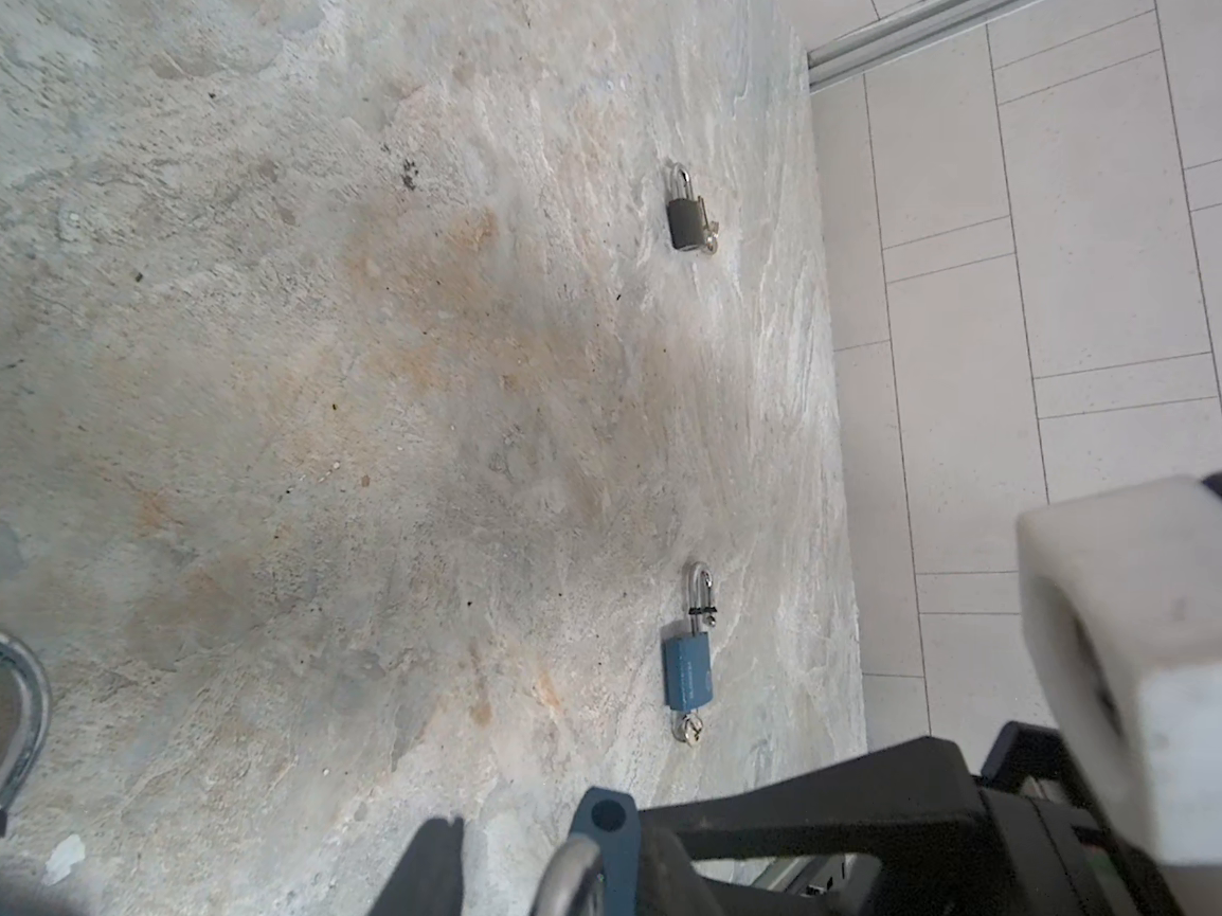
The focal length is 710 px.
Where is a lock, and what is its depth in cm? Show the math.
Position in the image: (695, 234)
Opposite edges: (684, 166), (697, 249)
Apparent span = √((697 − 684)² + (249 − 166)²) = 84 px
Actual span ≈ 5.8 cm
Distance = focal length × actual span / apparent span = 710 × 5.8 / 84 = 49.0 cm
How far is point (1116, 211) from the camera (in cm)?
67.5
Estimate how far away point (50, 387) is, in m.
0.165
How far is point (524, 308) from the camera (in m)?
0.316
